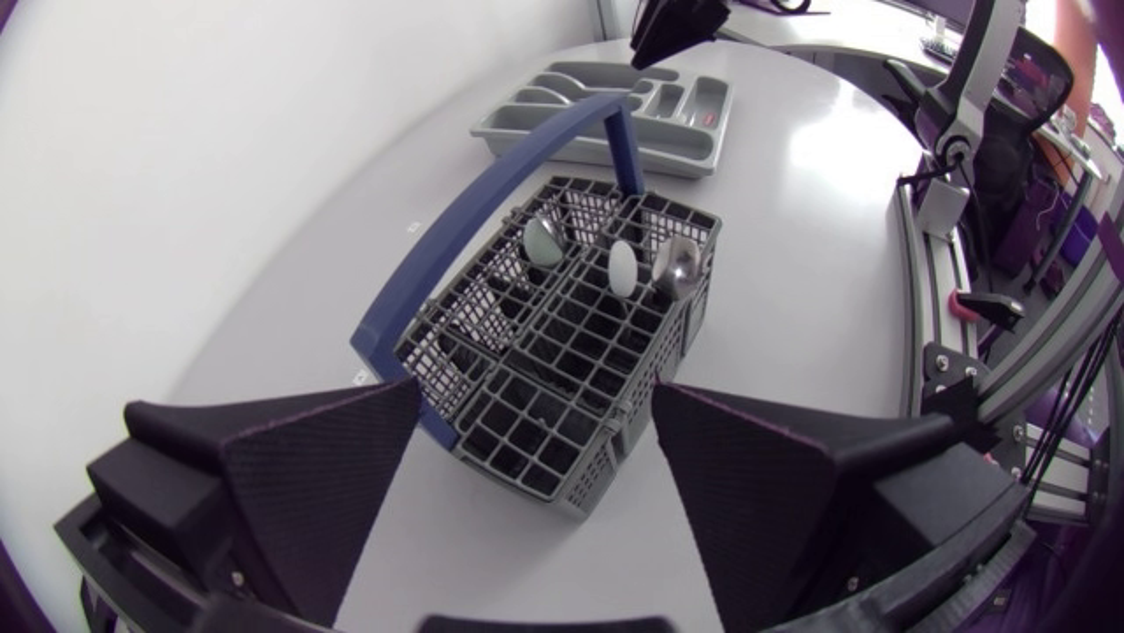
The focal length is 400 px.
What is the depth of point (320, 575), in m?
0.05
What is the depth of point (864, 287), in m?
0.32
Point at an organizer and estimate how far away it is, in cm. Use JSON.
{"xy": [664, 120], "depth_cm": 49.2}
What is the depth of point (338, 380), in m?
0.40
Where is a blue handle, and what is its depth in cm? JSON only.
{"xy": [439, 247], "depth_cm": 15.3}
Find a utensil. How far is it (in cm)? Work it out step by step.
Location: (677, 269)
Edges: (671, 299), (683, 237)
Apparent size = √((683 - 671)² + (299 - 237)²) = 63 px
Real size ≈ 3.5 cm
Distance = focal length · real size / apparent size = 400 · 3.5 / 63 = 22.2 cm
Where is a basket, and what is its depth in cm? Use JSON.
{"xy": [536, 354], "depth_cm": 22.8}
